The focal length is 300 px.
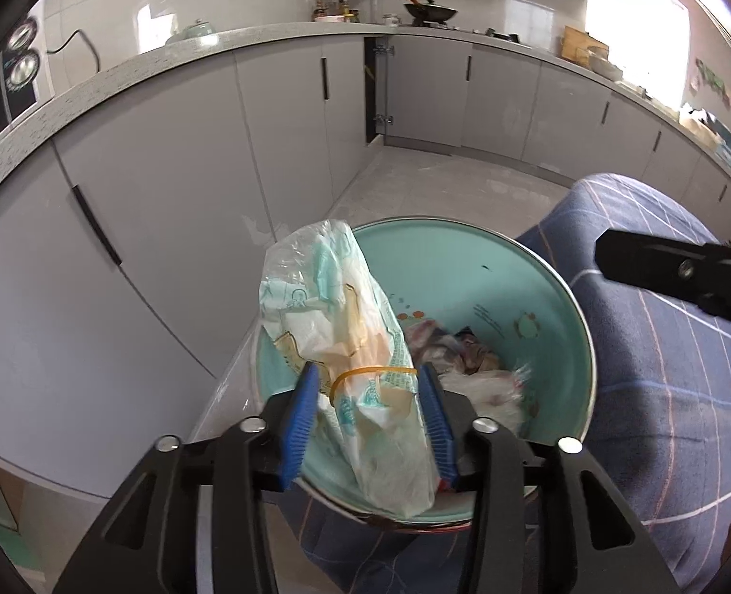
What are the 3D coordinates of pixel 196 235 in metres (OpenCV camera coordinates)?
(-0.330, -0.119, 0.503)

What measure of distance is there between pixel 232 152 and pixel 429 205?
94.1cm

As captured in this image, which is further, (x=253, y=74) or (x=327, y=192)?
(x=327, y=192)

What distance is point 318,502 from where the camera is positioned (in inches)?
11.02

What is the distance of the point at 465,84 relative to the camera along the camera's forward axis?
1.212 meters

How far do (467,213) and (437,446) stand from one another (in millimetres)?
1310

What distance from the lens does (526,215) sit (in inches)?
49.44

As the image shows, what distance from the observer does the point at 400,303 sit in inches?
11.99

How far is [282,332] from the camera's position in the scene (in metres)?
0.149

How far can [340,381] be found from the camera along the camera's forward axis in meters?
0.129

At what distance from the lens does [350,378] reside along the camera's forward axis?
0.128 m

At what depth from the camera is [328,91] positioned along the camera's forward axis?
77.7cm

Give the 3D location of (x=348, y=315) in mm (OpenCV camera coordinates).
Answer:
(-8, 9, 136)

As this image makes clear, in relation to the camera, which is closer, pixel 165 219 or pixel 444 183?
pixel 165 219

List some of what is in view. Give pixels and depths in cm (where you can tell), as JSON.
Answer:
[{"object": "yellow rubber band", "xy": [374, 373]}, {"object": "teal bin", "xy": [467, 260], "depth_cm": 24.6}, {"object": "rolled plastic bag", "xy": [352, 360], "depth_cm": 13.0}]

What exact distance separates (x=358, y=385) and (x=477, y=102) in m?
1.703

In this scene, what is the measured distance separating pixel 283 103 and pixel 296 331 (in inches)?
28.06

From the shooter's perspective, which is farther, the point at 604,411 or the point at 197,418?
the point at 197,418
